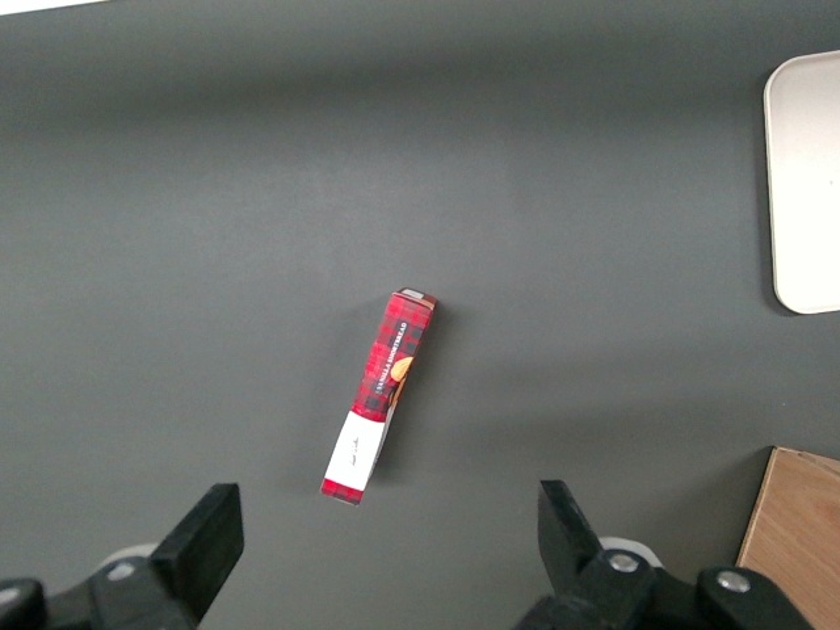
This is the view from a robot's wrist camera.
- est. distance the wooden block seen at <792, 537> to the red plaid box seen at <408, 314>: 46 cm
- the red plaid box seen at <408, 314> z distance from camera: 49 cm
